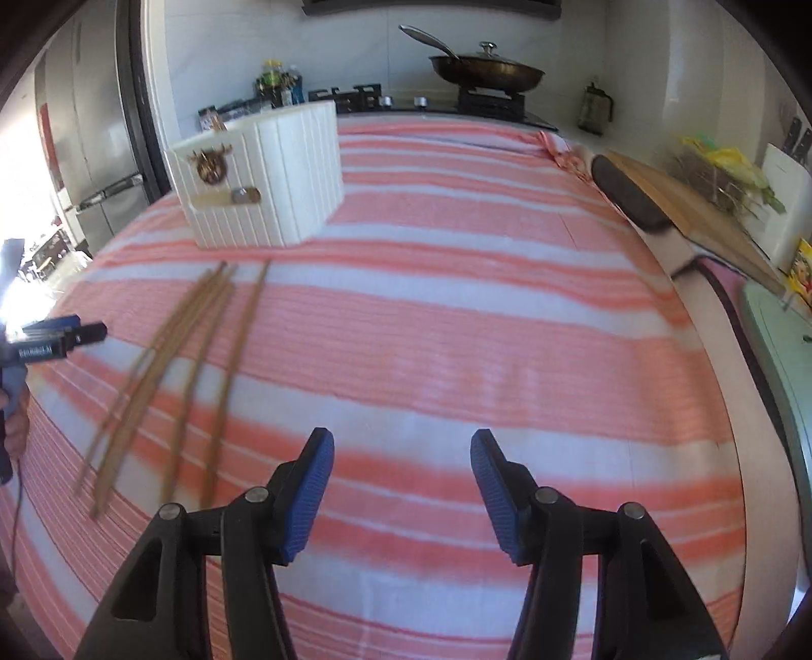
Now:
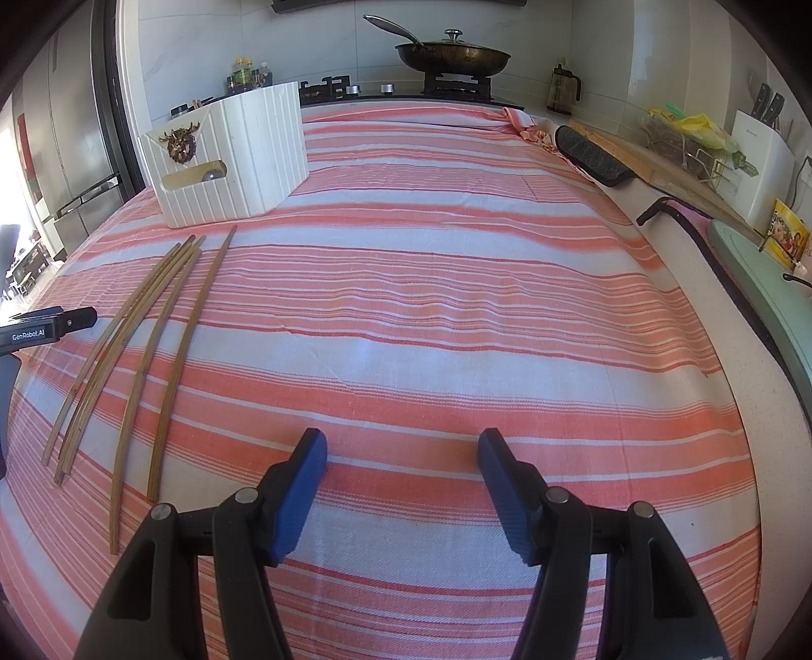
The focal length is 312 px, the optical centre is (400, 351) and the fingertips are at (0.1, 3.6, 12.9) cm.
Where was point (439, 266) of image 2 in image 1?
[482, 326]
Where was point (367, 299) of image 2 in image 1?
[412, 361]
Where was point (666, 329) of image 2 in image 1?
[687, 399]
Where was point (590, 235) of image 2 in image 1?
[625, 292]
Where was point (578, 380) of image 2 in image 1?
[603, 456]
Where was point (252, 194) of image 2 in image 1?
[288, 224]
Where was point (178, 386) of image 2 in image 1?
[222, 440]
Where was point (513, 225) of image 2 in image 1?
[553, 278]
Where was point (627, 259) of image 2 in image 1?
[658, 321]
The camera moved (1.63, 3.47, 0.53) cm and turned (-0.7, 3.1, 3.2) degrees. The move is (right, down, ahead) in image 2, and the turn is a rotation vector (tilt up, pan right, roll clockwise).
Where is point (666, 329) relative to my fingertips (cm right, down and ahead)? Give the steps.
Match in image 1: (687, 399)
Lens distortion: too large to triangulate
Depth by eye ≈ 14.6 cm
Right of the camera ≈ 17.1 cm
Down from the camera ≈ -1.4 cm
Offset = (right, down, depth) - fingertips = (17.1, -1.4, 14.6) - (0.1, 3.6, 12.9) = (17.0, -5.0, 1.7) cm
Would the fingertips close on that exact spot? no
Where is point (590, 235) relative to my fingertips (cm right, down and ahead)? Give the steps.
Match in image 1: (625, 292)
Lens distortion: too large to triangulate
Depth by eye ≈ 21.5 cm
Right of the camera ≈ 16.1 cm
Down from the camera ≈ -9.8 cm
Offset = (right, down, depth) - fingertips = (16.1, -9.8, 21.5) - (0.1, 3.6, 12.9) = (16.0, -13.4, 8.6) cm
Would the fingertips close on that exact spot? no
